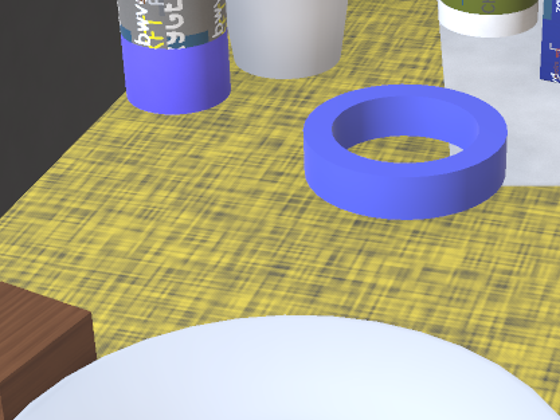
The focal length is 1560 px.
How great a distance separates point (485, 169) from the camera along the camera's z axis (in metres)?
0.772

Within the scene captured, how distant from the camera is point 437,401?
62.1 centimetres

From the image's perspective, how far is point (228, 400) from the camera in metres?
0.635

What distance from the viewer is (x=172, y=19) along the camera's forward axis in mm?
853

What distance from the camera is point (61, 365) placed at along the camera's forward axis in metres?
0.628

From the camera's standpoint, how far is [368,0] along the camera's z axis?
3.338 ft

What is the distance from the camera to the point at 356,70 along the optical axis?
925mm

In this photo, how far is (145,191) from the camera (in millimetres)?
807

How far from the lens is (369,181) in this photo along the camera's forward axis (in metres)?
0.762
